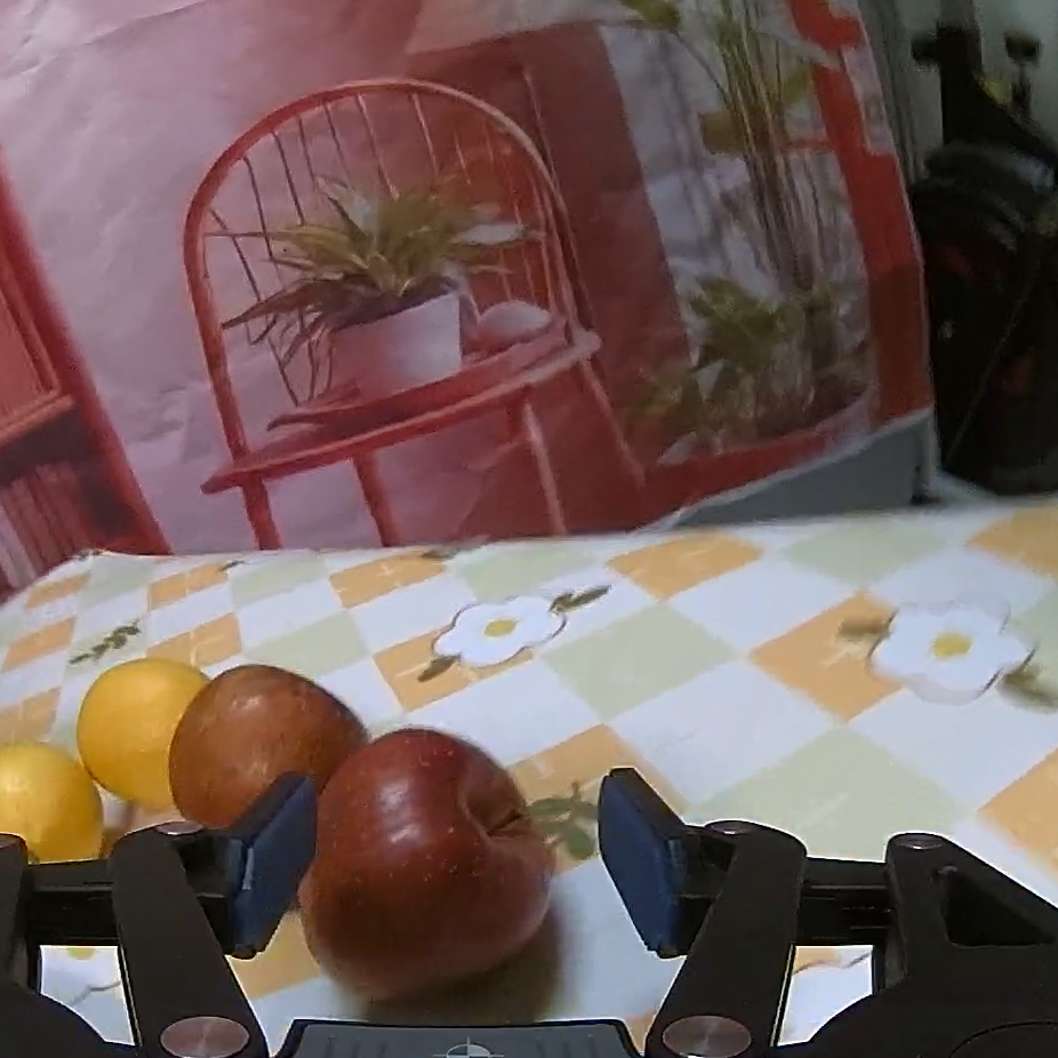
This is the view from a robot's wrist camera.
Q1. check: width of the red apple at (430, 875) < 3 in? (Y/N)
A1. Y

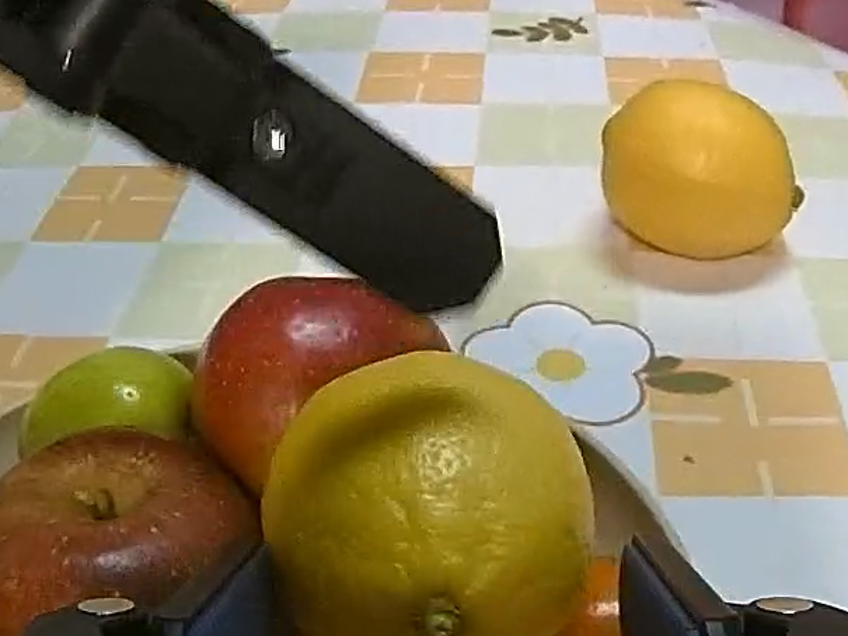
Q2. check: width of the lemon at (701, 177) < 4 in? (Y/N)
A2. Y

